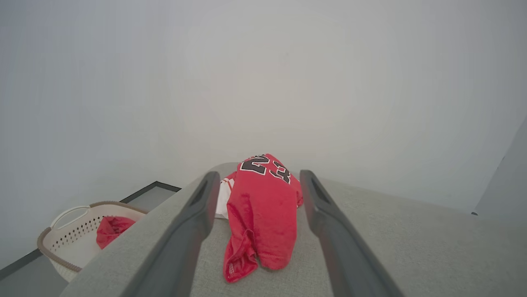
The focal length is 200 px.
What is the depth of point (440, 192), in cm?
69.1
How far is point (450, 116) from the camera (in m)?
0.613
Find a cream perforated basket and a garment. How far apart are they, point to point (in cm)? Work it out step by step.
Cream perforated basket: at (66, 242), depth: about 57.7 cm
Garment: at (266, 199), depth: about 28.9 cm
Difference across the image: about 62.5 cm
Depth difference = 57.7 - 28.9 = 28.8 cm
Straight-line distance = sqrt(difference across the image^2 + depth difference^2) = sqrt(62.5^2 + 28.8^2) = 68.8 cm
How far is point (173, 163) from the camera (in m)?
1.010
